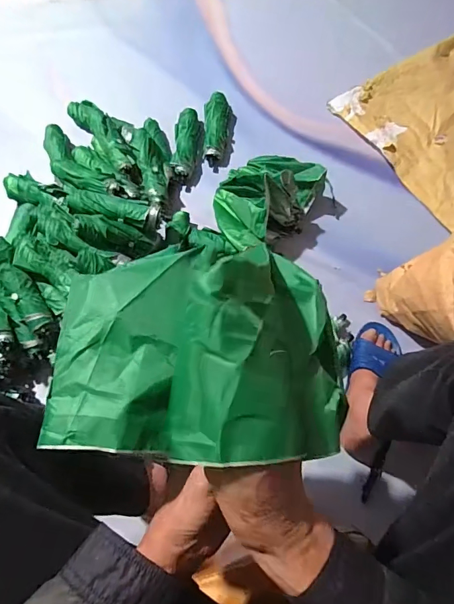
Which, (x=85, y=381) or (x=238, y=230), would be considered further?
(x=238, y=230)

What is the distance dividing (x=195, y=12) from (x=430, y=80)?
699 mm

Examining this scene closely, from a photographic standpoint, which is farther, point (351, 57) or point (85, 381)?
point (351, 57)

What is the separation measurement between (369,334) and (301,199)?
355 millimetres

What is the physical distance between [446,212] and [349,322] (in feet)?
1.28

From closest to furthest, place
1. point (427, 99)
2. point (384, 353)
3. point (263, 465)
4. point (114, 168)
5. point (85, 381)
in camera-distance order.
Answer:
point (263, 465) → point (85, 381) → point (384, 353) → point (114, 168) → point (427, 99)

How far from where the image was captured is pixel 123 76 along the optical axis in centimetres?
131.4

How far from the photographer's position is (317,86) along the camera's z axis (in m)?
1.50

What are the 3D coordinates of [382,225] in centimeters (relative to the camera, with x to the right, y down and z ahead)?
(38.4, -19.1, 101.5)

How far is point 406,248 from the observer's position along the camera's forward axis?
99.7 centimetres

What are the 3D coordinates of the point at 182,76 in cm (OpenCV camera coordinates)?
(-13.3, -68.4, 124.0)

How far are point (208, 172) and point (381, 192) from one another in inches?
17.55

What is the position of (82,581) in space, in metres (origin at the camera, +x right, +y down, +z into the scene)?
(-0.116, 0.224, 0.328)

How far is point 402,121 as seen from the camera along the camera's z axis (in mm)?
1126

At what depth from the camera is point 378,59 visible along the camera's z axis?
1.41 m

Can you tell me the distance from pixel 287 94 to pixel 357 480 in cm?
132.9

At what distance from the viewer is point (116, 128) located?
1029 millimetres

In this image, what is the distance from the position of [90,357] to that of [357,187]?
897 mm

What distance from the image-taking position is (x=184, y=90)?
1249mm

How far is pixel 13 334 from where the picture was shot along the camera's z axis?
823 mm

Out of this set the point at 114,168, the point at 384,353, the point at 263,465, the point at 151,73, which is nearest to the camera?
the point at 263,465

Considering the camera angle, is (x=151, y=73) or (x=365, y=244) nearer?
(x=365, y=244)

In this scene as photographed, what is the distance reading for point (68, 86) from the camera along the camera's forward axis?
134.3 cm
